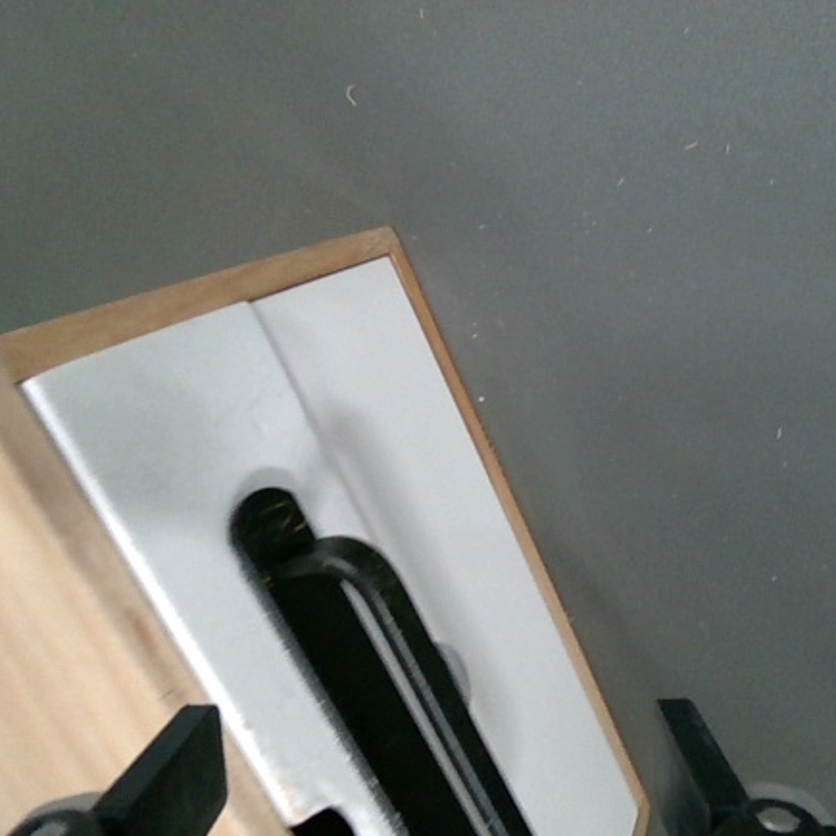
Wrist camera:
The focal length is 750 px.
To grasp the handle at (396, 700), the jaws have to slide left.
